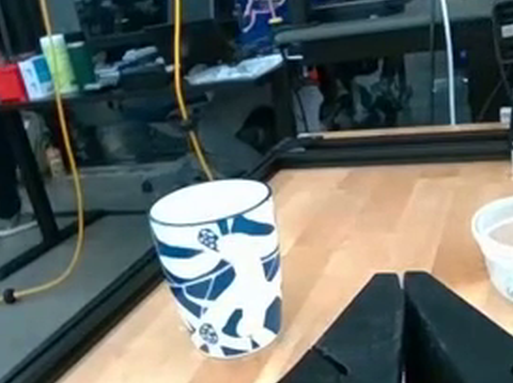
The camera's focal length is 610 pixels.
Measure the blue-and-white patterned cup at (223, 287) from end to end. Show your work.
Real size ≈ 12.7 cm
Opposite edges: (206, 182), (235, 356)
Apparent size = √((235 − 206)² + (356 − 182)²) = 176 px
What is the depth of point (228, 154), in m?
3.138
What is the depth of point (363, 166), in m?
0.798
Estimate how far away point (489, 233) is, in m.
0.463
